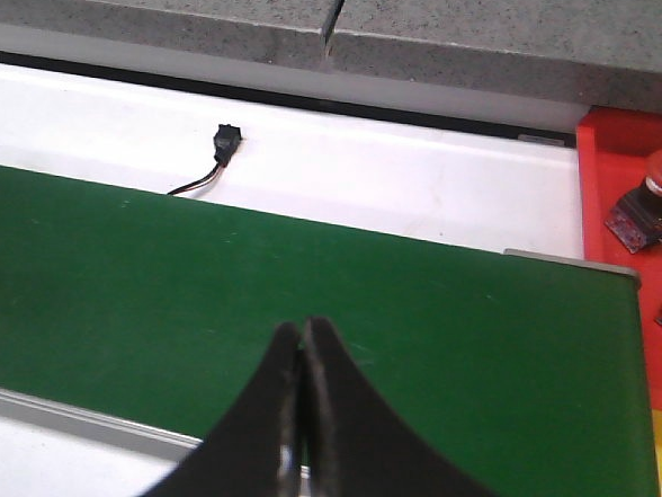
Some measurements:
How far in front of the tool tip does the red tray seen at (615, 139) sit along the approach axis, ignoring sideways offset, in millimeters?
Something like 354 mm.
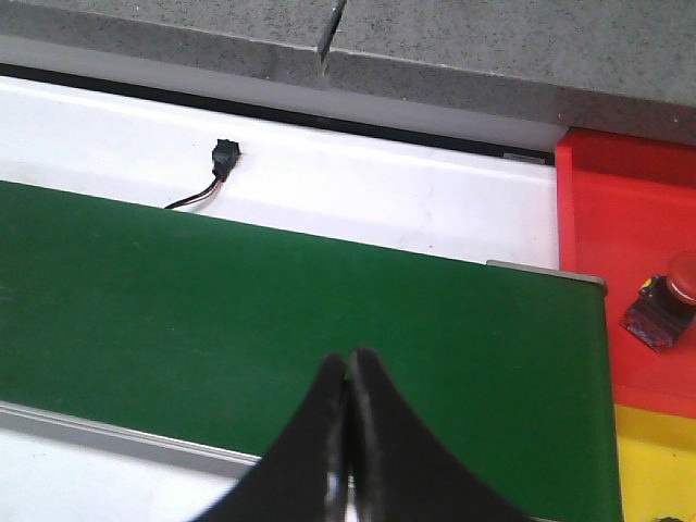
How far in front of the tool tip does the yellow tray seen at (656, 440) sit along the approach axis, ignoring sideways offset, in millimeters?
Something like 194 mm.
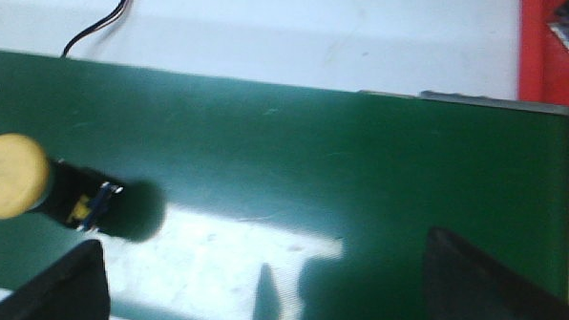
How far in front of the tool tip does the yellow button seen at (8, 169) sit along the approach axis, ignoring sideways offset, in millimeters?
Something like 84 mm.
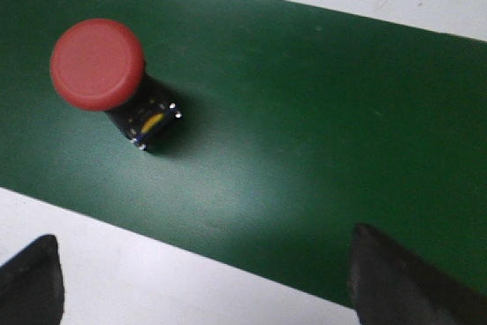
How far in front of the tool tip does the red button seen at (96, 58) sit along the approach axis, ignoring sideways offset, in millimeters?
Something like 64 mm.
